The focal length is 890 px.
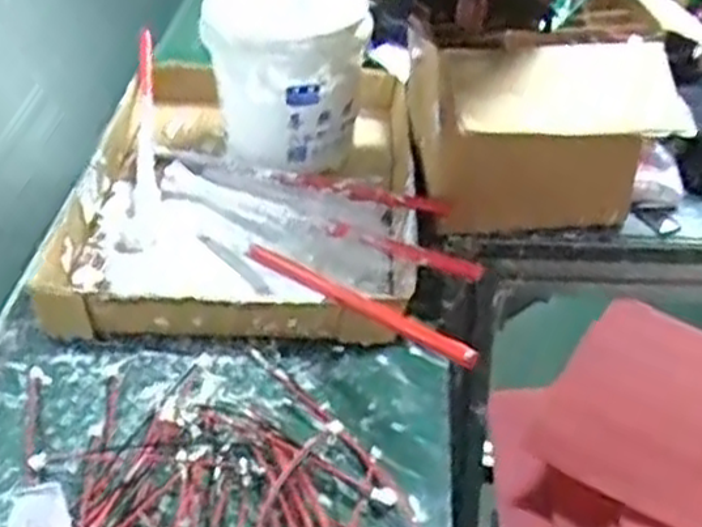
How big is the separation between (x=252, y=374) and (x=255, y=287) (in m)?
0.080

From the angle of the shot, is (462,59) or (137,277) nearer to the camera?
(462,59)

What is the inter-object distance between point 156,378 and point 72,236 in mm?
145

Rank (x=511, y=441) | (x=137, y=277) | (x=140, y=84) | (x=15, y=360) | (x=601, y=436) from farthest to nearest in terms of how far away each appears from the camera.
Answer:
1. (x=511, y=441)
2. (x=601, y=436)
3. (x=140, y=84)
4. (x=137, y=277)
5. (x=15, y=360)

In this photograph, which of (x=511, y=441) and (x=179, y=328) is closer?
(x=179, y=328)

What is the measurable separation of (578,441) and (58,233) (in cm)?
65.8

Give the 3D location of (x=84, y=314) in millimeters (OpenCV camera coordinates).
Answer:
(-163, 31, 547)

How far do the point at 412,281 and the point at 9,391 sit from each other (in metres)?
0.248

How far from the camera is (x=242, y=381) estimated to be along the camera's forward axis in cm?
52.4

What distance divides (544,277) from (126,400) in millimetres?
307

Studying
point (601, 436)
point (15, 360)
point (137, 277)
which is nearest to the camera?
point (15, 360)

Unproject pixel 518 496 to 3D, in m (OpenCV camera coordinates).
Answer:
(0.188, 0.261, 1.008)

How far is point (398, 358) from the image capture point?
53.4 cm

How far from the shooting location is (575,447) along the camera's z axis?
102.0cm

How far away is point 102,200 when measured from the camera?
678 mm

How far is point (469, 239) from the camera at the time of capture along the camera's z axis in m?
0.635

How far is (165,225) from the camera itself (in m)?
0.645

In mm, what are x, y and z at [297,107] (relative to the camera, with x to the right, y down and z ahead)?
(-40, -117, 669)

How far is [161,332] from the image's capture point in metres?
0.555

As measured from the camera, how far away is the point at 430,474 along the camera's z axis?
472mm

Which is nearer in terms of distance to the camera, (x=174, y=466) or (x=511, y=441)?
(x=174, y=466)

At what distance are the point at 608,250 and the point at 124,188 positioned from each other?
0.361 meters

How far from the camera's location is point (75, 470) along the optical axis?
47.4cm
